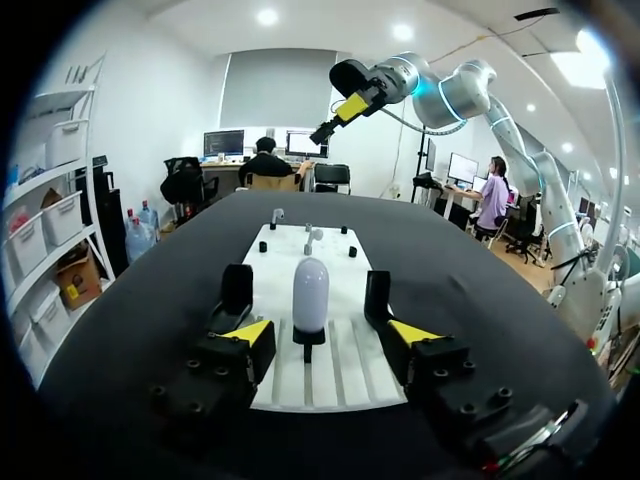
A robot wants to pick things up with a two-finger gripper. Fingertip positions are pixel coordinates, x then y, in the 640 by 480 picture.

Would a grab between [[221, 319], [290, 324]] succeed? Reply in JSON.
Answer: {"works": false, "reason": "misses"}

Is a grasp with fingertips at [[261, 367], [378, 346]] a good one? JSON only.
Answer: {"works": false, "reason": "misses"}

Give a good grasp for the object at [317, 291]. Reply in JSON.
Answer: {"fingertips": [[275, 311], [344, 312]]}

